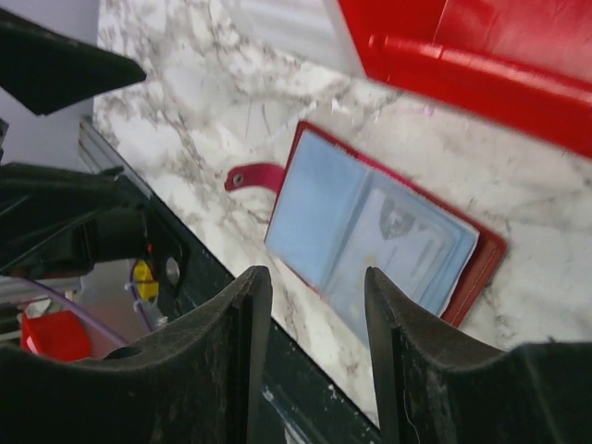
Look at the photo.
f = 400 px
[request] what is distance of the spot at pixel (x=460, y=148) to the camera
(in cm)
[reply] 19.7 centimetres
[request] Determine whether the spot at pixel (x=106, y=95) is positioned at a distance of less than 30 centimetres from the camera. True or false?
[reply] False
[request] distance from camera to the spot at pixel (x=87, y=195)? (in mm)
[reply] 181 millimetres
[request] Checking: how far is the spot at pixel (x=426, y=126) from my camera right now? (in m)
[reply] 0.210 metres
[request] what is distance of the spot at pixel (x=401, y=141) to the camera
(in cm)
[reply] 22.3 centimetres
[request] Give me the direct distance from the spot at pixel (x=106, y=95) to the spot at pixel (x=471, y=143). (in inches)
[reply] 21.3 inches
